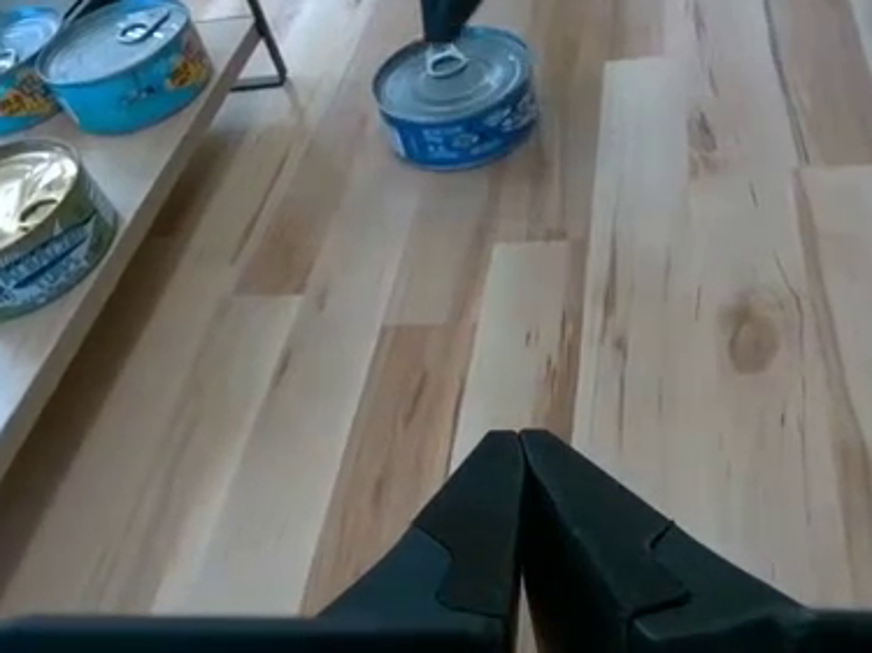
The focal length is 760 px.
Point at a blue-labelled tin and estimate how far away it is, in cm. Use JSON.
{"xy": [122, 63], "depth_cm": 38.0}
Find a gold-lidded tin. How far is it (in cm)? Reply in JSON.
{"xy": [3, 235], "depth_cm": 30.8}
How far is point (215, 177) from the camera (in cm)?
43.5
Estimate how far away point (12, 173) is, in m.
0.337
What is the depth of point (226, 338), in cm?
34.8
